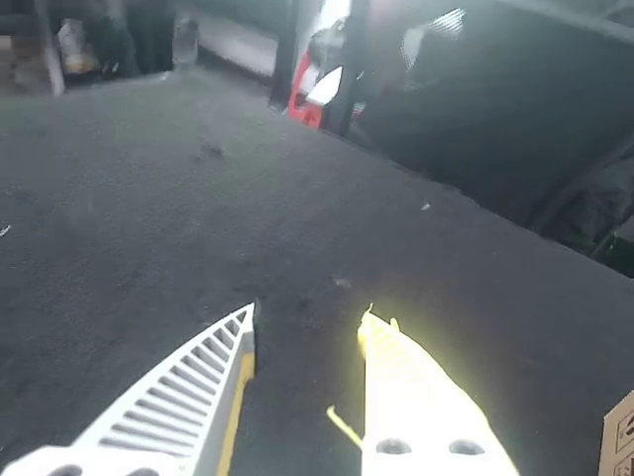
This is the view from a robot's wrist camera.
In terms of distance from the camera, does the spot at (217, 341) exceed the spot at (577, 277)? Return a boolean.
False

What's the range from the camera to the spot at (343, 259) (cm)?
About 34.7 cm

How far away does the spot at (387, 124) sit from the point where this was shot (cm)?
About 62.1 cm

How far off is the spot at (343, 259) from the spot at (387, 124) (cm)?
About 33.3 cm

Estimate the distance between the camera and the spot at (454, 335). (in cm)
About 30.9 cm

